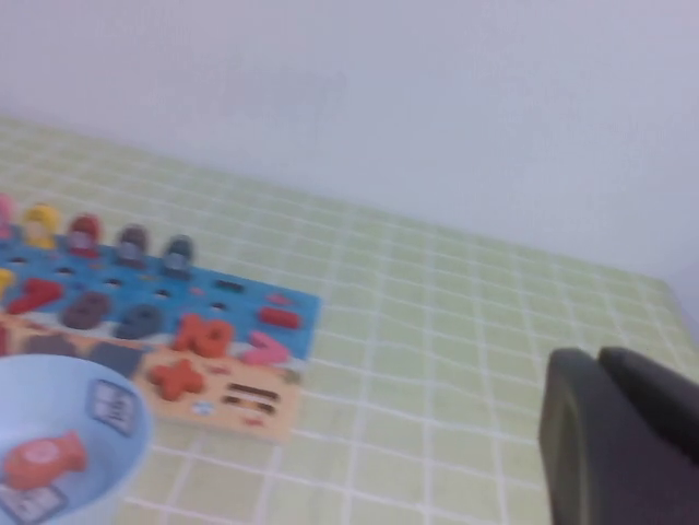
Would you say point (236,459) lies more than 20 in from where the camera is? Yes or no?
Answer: no
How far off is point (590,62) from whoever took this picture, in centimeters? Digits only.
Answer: 61.5
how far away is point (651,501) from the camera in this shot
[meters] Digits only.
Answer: 0.067
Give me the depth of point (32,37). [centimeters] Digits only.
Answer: 69.4
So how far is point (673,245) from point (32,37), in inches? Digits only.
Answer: 27.6
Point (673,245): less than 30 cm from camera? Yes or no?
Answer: no
